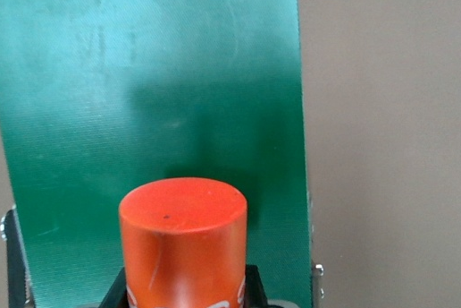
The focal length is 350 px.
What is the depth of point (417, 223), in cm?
26.0
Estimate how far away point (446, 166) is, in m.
0.25
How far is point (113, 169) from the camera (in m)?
0.17
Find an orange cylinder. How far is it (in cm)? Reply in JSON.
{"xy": [184, 225], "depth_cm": 10.7}
